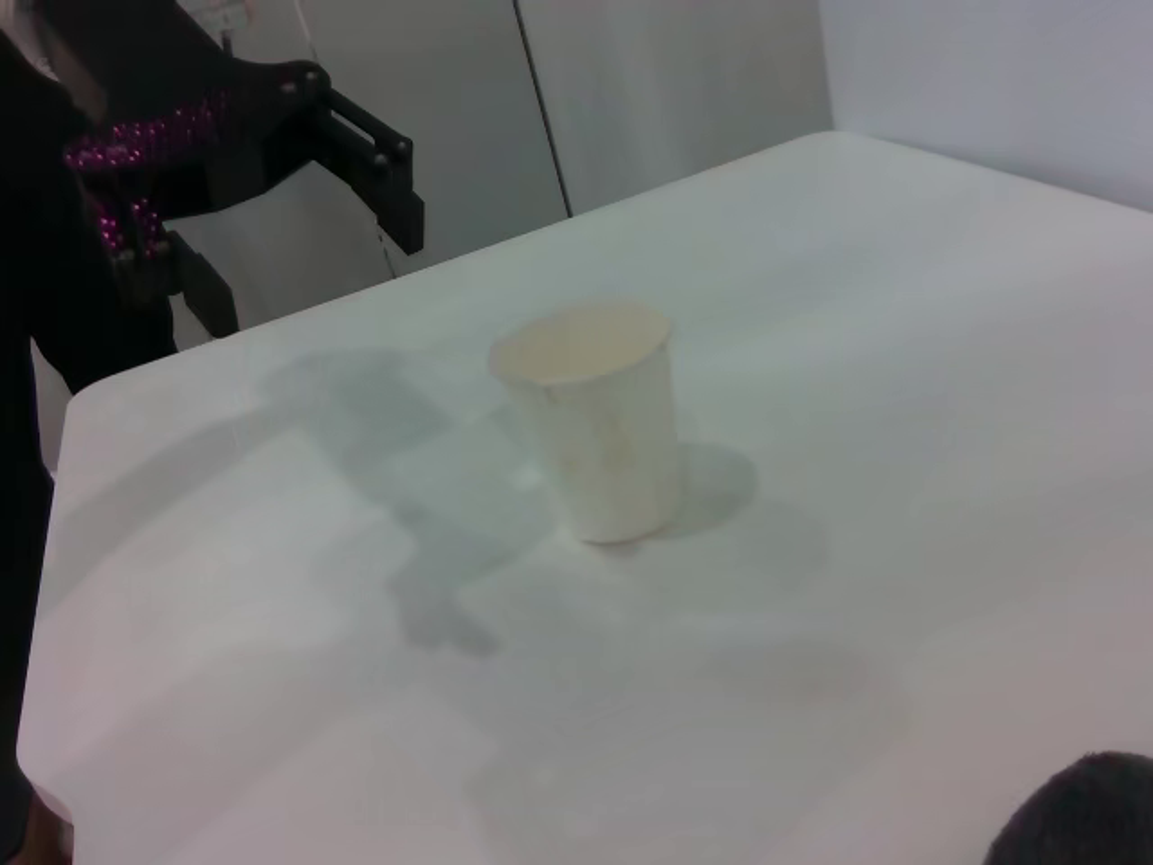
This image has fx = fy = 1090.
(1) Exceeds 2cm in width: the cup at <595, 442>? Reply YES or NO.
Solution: YES
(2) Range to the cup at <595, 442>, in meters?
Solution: About 0.40m.
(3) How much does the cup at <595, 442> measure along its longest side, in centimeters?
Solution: I'd put the cup at <595, 442> at 10cm.
